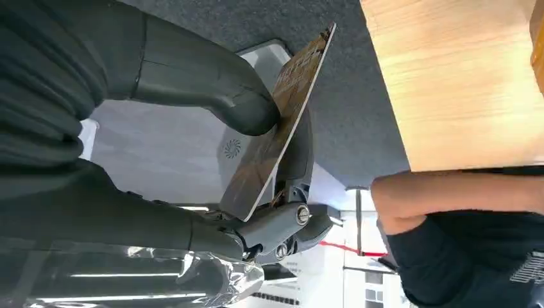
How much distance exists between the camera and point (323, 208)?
200.78 inches

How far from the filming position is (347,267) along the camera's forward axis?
17.681ft

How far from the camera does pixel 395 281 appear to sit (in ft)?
16.48

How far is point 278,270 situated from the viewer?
3.756 feet

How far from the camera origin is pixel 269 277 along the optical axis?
1077 millimetres

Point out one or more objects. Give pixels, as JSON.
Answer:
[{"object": "card", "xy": [276, 129]}]

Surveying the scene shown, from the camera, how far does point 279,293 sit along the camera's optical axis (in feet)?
16.21

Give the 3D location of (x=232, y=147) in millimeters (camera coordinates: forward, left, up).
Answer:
(1222, 176, 35)

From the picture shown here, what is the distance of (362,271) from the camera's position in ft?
17.30

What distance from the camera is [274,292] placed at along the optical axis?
4.98m
